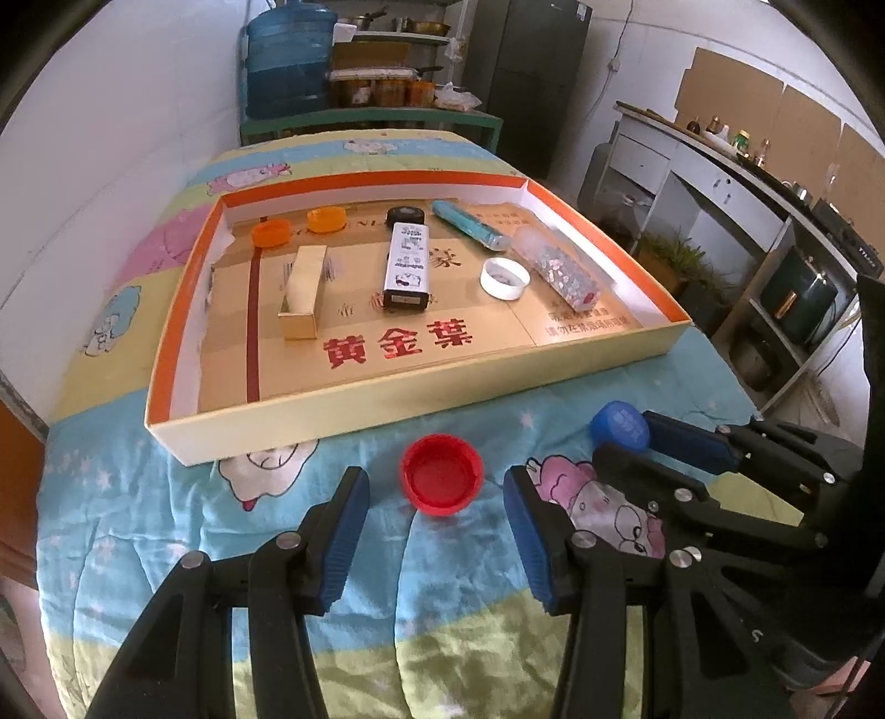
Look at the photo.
distance camera the red cap near (441, 470) Answer: About 5.1 inches.
distance camera the blue cap near (619, 423) Answer: About 5.4 inches.
Not the length, the width: how wide is the red cap near (441, 470)? Answer: About 1.2 inches.
